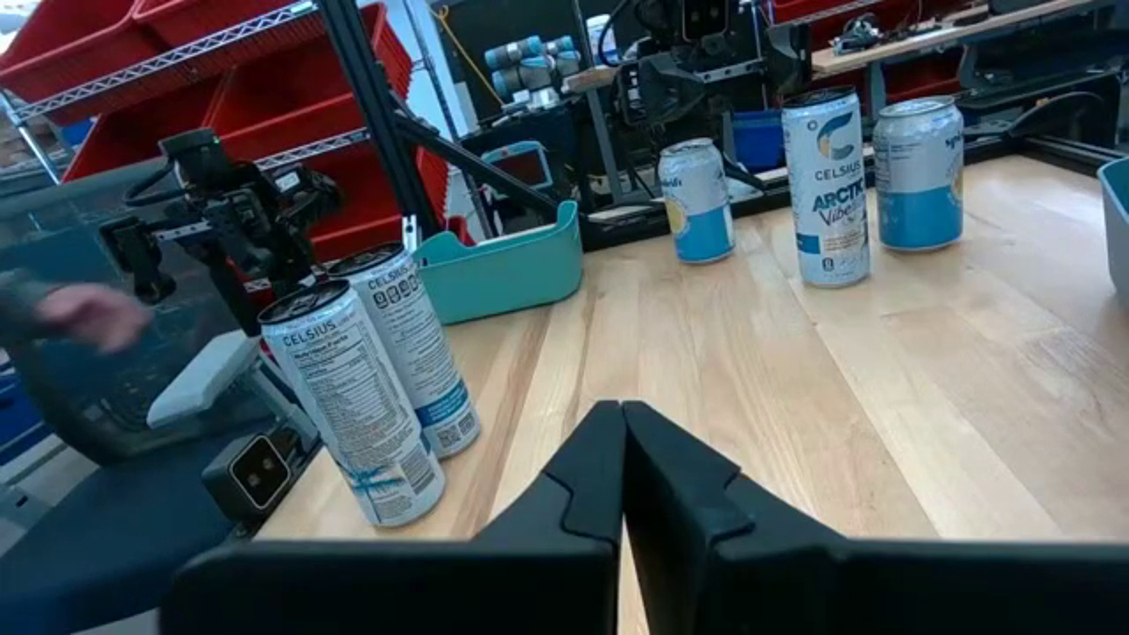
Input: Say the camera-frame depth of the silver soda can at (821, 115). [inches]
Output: The silver soda can at (821, 115) sits about 17.0 inches away.
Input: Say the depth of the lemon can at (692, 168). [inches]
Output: The lemon can at (692, 168) sits about 22.6 inches away.
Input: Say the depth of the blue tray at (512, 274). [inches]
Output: The blue tray at (512, 274) sits about 24.9 inches away.
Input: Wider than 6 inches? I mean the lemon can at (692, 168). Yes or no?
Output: no
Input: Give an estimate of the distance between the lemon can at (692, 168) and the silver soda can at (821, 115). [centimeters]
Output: My estimate is 15.8 centimeters.
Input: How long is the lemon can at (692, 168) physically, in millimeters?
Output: Looks like 127 millimeters.
